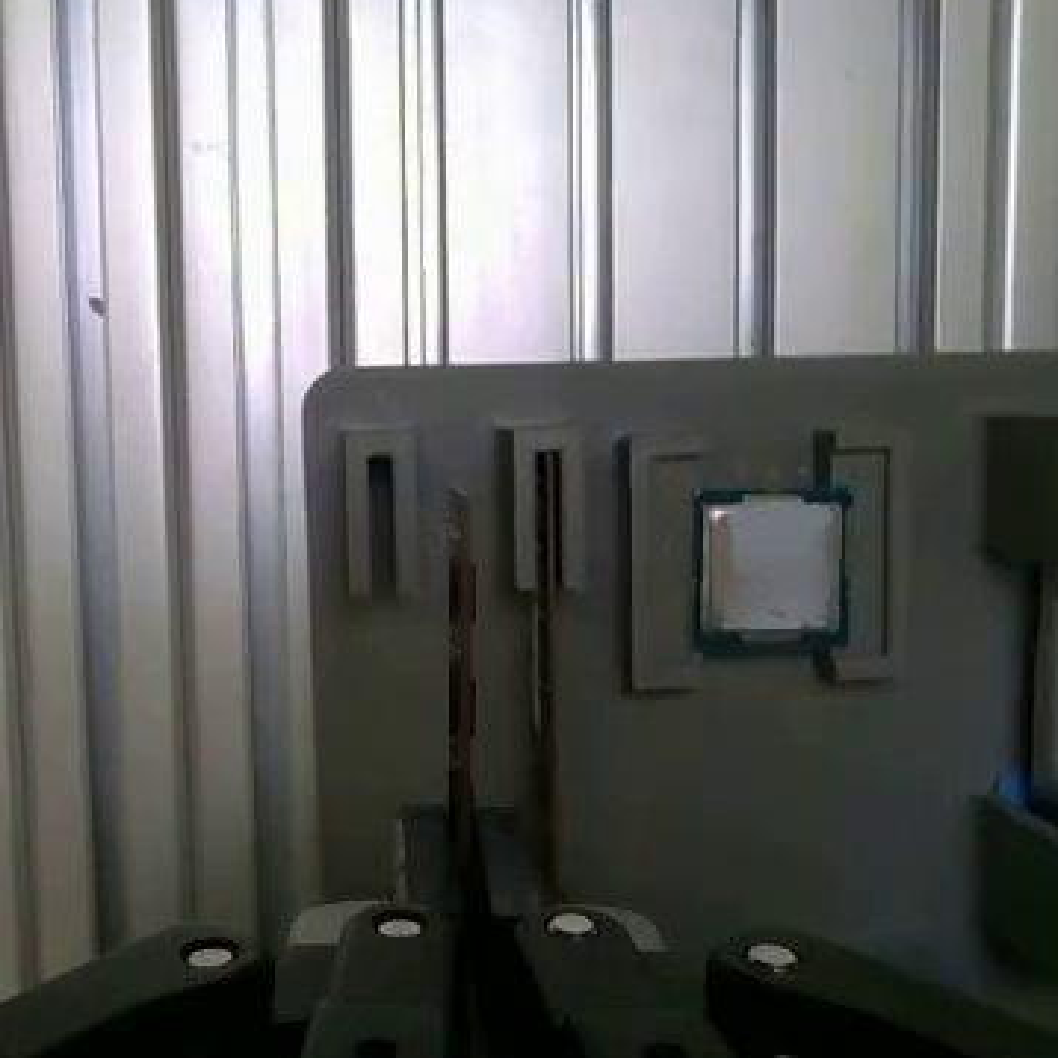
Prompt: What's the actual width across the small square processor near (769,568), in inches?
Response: Around 1.3 inches.

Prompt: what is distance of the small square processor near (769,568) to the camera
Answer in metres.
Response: Around 0.261 metres.

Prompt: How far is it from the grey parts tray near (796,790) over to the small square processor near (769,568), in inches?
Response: Around 2.3 inches.

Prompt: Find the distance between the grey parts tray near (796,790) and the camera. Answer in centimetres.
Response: Around 27.8 centimetres.

